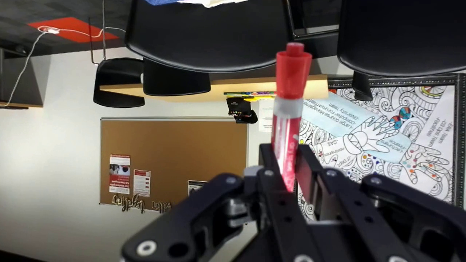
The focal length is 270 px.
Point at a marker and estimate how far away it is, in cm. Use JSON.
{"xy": [291, 82], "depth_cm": 14.4}
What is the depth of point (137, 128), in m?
2.78
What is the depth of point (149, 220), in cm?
269.4
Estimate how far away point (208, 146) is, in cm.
251.6
